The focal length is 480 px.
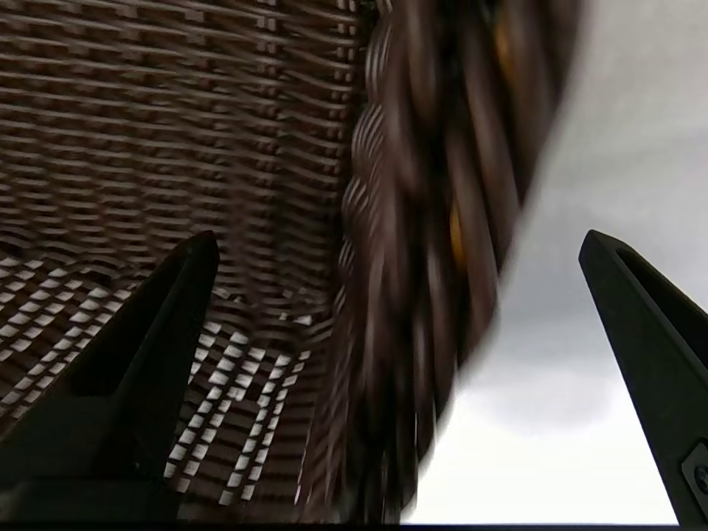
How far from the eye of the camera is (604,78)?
0.173 metres

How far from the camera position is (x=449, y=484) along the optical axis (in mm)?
304

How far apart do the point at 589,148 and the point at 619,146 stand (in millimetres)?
11

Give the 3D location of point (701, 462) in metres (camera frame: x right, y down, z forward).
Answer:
(0.059, 0.034, 0.080)

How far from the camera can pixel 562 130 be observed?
185 mm

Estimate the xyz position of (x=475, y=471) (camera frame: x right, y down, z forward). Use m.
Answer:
(0.075, 0.128, 0.293)

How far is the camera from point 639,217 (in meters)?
0.196

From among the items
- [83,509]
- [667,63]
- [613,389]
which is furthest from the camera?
[613,389]

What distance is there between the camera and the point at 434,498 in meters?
0.312

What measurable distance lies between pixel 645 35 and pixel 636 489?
239 millimetres

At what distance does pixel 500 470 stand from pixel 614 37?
0.238 m

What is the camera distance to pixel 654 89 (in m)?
0.171

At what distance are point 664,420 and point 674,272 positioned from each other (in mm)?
139

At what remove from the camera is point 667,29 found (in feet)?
0.530

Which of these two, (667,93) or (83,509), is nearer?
(83,509)

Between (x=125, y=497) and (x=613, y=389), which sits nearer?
(x=125, y=497)

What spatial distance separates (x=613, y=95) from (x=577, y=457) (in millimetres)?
199

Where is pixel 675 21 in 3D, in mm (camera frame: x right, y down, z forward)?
(109, -82, 160)

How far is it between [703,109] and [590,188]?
4.5 cm

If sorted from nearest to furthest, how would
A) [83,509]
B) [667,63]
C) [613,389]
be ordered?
[83,509] → [667,63] → [613,389]

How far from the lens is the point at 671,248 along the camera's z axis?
199 mm

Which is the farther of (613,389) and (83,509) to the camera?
(613,389)

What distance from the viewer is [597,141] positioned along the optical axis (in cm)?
18.5
